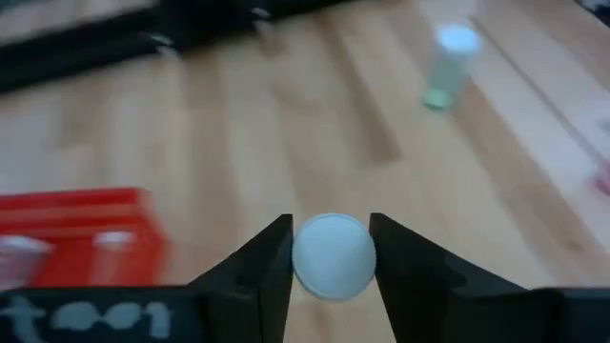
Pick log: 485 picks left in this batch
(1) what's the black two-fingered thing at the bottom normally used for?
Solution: gripping and picking up objects
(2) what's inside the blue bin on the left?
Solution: The bin on the left is red, not blue, and has some blurry pale items in it.
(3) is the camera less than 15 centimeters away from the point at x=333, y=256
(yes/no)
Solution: Yes.
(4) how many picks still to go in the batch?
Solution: 485 picks
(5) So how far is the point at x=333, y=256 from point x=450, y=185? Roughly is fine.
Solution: 16 centimeters.
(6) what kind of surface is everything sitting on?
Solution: A light wooden tabletop with visible planks or strips.
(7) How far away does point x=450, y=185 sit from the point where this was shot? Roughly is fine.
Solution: 22 centimeters.
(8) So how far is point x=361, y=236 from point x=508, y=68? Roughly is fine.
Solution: 27 centimeters.
